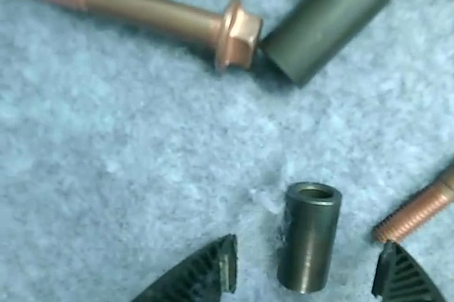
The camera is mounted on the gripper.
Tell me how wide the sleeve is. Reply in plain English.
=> About 0.017 metres across.
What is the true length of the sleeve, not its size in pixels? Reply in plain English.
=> About 0.037 metres, I think.
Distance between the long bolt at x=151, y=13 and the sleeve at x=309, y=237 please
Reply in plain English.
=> My estimate is 0.079 metres.
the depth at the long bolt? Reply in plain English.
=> Looks like 0.097 metres.
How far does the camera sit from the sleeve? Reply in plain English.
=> Approximately 0.112 metres.
